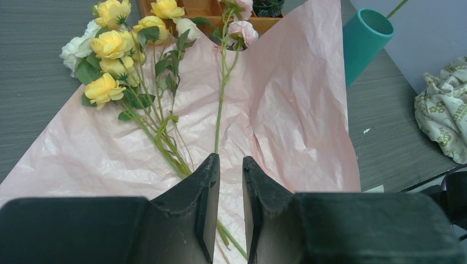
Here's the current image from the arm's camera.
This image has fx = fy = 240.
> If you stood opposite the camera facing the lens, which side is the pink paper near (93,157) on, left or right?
right
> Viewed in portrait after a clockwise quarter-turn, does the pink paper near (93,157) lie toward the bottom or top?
top
